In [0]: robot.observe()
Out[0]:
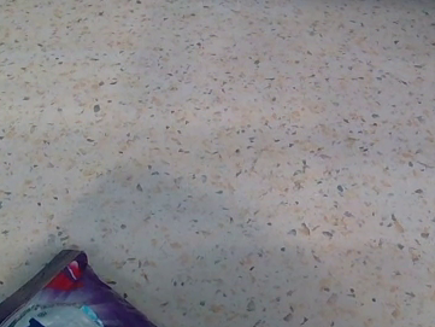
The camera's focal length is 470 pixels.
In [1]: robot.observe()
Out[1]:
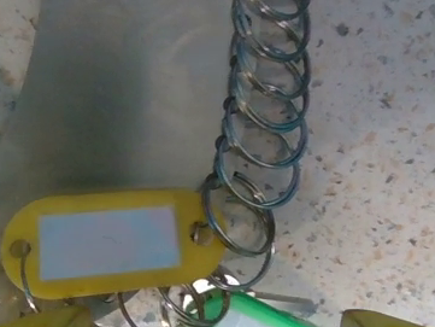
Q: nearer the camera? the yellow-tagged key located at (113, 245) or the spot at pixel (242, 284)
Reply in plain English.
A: The yellow-tagged key located at (113, 245) is in front.
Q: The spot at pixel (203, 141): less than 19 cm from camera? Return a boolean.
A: True
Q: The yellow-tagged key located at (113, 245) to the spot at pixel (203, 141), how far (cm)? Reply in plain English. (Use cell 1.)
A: I'd say 3.4 cm.
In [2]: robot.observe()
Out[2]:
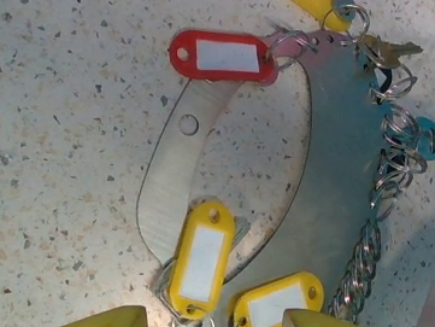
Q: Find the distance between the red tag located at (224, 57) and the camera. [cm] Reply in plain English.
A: Roughly 21.1 cm from the viewpoint.
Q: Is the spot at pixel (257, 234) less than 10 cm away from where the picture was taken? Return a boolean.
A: False
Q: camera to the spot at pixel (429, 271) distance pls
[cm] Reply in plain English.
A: 26.9 cm, roughly.
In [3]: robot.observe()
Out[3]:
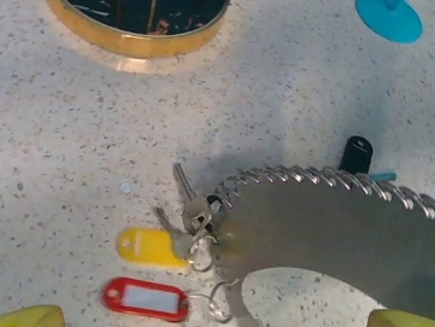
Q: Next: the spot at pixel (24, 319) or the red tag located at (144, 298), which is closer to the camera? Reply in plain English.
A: Looks like the spot at pixel (24, 319).
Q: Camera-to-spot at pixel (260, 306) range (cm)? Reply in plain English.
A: 28.6 cm.
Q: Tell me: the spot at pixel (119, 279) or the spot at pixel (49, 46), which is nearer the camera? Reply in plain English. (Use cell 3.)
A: The spot at pixel (119, 279).
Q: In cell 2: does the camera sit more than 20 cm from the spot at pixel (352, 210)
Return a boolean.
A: True
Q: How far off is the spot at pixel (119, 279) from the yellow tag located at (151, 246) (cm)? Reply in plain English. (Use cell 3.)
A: Just about 2.7 cm.
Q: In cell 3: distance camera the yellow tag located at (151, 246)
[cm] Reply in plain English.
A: That's 28.5 cm.
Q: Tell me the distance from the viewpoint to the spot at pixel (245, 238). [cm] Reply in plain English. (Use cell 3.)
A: 26.2 cm or so.
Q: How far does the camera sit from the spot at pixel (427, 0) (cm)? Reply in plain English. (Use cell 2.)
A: The camera is 28.4 cm from the spot at pixel (427, 0).
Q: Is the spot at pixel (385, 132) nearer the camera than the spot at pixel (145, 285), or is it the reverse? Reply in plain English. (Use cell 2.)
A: That would be the spot at pixel (145, 285).
